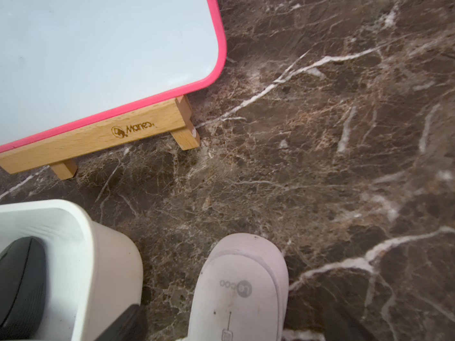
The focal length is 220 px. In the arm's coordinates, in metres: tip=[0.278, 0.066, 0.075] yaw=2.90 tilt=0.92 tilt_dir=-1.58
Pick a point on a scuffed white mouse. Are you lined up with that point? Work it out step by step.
Scuffed white mouse: pixel (239, 311)
Going straight down, the gripper lands at: (250, 312)
Error right in the image: about -0.006 m
Error up in the image: about 0.001 m
Image right, in the arm's axes = (cos(yaw), sin(yaw)) = (cos(2.90), sin(2.90)) = (-0.971, 0.239)
Image up, in the arm's axes = (-sin(yaw), cos(yaw)) = (-0.239, -0.971)
Move = error right * image right + error up * image up = -0.006 * (-0.971, 0.239) + 0.001 * (-0.239, -0.971) = (0.006, -0.002) m
Target = tip + move = (0.278, 0.066) + (0.006, -0.002) = (0.284, 0.064) m
Distance to move = sqrt(0.006^2 + (-0.002)^2) = 0.006 m
Lined up (within 0.02 m)? 0.006 < 0.02, so yes
